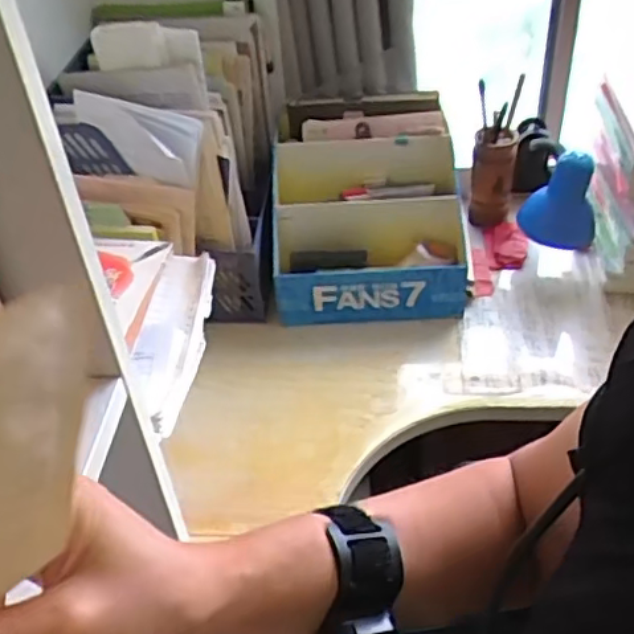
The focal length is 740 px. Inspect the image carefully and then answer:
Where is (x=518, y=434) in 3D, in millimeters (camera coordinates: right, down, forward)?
(255, 149, 940)

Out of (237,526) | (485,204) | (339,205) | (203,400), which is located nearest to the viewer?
(237,526)

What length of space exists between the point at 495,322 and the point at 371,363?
19.7 centimetres

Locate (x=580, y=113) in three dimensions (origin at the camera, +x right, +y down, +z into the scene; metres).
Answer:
(0.517, -0.400, 1.443)

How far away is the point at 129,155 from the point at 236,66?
261 mm

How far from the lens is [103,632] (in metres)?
0.27

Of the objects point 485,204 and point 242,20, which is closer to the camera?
point 242,20

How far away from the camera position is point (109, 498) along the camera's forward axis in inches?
11.80

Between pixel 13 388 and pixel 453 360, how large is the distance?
89.4 cm

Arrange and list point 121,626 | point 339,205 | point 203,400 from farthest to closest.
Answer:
1. point 339,205
2. point 203,400
3. point 121,626

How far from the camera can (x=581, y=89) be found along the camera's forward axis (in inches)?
57.59

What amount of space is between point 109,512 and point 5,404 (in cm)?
10.7

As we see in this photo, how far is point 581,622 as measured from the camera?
23.9cm

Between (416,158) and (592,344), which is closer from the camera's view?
(592,344)

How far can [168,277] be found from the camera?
0.80 metres

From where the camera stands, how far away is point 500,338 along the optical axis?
41.22 inches

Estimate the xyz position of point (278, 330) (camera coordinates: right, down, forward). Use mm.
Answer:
(-55, 19, 1068)

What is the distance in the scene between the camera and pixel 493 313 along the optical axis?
1077 millimetres

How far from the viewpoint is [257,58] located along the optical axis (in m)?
1.13

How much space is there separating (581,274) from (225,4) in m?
0.68

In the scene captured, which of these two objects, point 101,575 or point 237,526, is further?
point 237,526

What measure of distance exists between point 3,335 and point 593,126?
144.8 centimetres

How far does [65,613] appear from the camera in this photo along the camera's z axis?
0.27 metres
